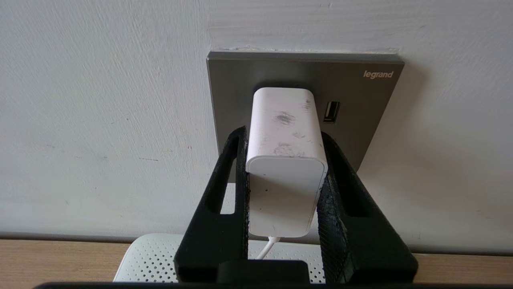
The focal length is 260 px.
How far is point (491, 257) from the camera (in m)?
0.250
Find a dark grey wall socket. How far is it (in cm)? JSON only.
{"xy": [360, 104], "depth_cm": 12.5}
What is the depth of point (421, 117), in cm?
14.0
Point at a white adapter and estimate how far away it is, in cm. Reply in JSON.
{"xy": [285, 132], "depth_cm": 10.2}
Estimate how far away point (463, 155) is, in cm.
15.9
